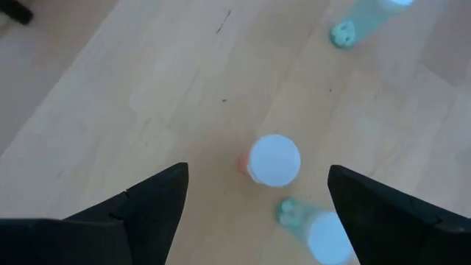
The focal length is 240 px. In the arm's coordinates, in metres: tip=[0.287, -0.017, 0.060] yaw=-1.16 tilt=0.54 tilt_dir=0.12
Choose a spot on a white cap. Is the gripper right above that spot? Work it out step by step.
White cap: pixel (274, 160)
Spot straight below the gripper: (254, 176)
Offset right in the picture: about 0.010 m
Offset up in the picture: about 0.009 m
Picture right, in the arm's axes = (cos(yaw), sin(yaw)) = (cos(-1.16), sin(-1.16)) = (0.399, -0.917)
Picture up, in the arm's axes = (-sin(yaw), cos(yaw)) = (0.917, 0.399)
Move = offset right * picture right + offset up * picture up = 0.010 * (0.399, -0.917) + 0.009 * (0.917, 0.399) = (0.012, -0.006) m
New position = tip + move = (0.287, -0.017) + (0.012, -0.006) = (0.299, -0.023) m
Distance to move = sqrt(0.012^2 + (-0.006)^2) = 0.013 m
Lined up (within 0.02 m)? 0.013 < 0.02, so yes
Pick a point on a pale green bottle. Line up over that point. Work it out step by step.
Pale green bottle: pixel (324, 235)
Spot straight below the gripper: (254, 176)
Offset right in the picture: about 0.036 m
Offset up in the picture: about -0.030 m
Picture right, in the arm's axes = (cos(yaw), sin(yaw)) = (cos(-1.16), sin(-1.16)) = (0.399, -0.917)
Picture up, in the arm's axes = (-sin(yaw), cos(yaw)) = (0.917, 0.399)
Move = offset right * picture right + offset up * picture up = 0.036 * (0.399, -0.917) + (-0.030) * (0.917, 0.399) = (-0.013, -0.045) m
New position = tip + move = (0.287, -0.017) + (-0.013, -0.045) = (0.274, -0.062) m
Distance to move = sqrt((-0.013)^2 + (-0.045)^2) = 0.047 m
Lined up before the move (within 0.02 m)? 0.047 >= 0.02, so no
